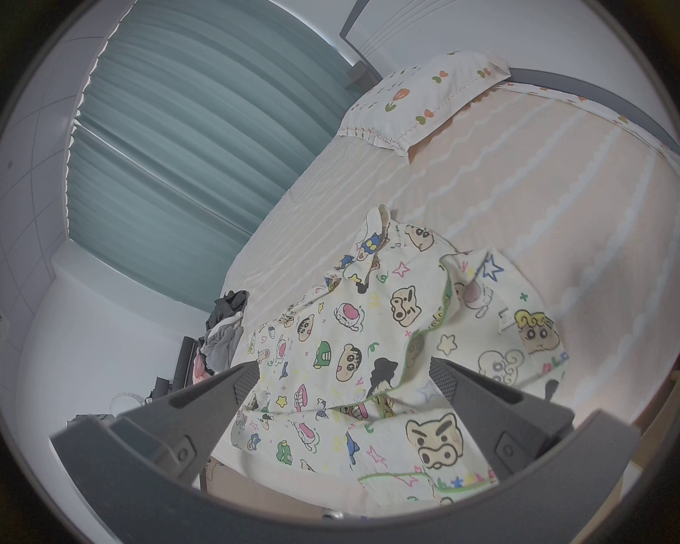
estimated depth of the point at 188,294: 2016 millimeters.
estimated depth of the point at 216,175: 1231 millimeters.
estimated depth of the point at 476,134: 241 millimeters.
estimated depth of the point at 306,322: 359 millimeters.
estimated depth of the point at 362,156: 528 millimeters.
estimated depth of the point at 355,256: 318 millimeters.
